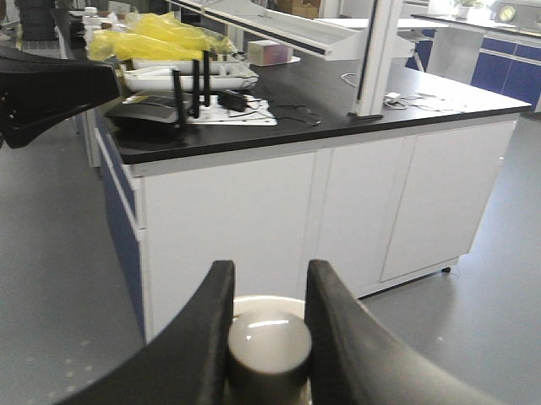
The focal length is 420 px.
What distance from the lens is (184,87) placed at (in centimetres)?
119.6

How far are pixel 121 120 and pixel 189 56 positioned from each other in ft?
2.08

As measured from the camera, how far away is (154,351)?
7.8 centimetres

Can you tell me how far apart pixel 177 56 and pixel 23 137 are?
4.650 feet

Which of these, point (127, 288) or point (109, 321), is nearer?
point (109, 321)

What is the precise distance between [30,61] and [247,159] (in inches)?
34.12

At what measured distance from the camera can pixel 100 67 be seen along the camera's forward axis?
0.883 feet

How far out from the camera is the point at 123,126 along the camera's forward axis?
43.15 inches

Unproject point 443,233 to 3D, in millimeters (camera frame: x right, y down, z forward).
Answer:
(722, 196, 1737)

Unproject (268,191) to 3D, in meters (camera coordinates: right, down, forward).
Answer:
(0.001, 0.017, 1.213)

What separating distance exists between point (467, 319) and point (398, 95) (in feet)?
2.91

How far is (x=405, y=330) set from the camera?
1.53 meters

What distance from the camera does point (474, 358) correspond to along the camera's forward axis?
1.43 meters

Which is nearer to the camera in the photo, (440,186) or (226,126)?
(226,126)

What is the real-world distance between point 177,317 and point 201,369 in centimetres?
2.4

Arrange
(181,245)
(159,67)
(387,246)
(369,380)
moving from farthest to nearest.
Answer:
(387,246), (159,67), (181,245), (369,380)

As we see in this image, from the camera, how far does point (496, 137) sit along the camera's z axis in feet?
5.23

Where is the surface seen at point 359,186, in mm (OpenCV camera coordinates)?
(301, 3, 1381)

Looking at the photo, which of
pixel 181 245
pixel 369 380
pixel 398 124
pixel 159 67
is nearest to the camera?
pixel 369 380

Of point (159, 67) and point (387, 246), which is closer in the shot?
point (159, 67)

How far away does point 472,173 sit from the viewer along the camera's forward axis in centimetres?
163.5

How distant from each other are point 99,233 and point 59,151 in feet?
3.87

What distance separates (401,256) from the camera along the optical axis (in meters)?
1.68
